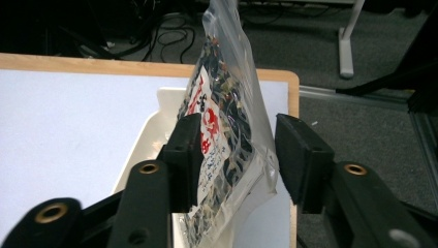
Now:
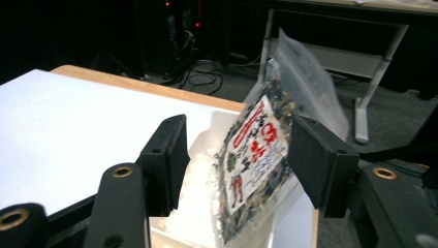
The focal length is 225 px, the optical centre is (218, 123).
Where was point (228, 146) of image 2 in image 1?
hidden
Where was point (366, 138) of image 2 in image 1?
[351, 72]
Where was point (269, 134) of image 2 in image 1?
[211, 124]
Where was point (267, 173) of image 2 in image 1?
[213, 177]
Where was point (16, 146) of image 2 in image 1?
out of view
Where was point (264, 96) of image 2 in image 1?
[203, 68]
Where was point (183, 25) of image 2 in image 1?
out of view
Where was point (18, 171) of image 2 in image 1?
out of view
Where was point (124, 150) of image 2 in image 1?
[71, 151]
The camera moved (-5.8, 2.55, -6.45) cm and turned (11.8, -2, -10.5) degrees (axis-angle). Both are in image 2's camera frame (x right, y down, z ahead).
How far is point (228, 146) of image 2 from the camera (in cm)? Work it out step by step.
Match in image 1: hidden, so can't triangulate
Depth by eye: about 33.1 cm
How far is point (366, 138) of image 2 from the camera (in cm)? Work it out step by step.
Match in image 1: (351, 72)
Lens distortion: small
Corrected for the turn = (351, 72) rotated by (-11.8, 2, 10.5) degrees = (363, 144)
Shift in y = 144 - 138 = 6 px, too small to triangulate
Depth by eye: about 127.9 cm
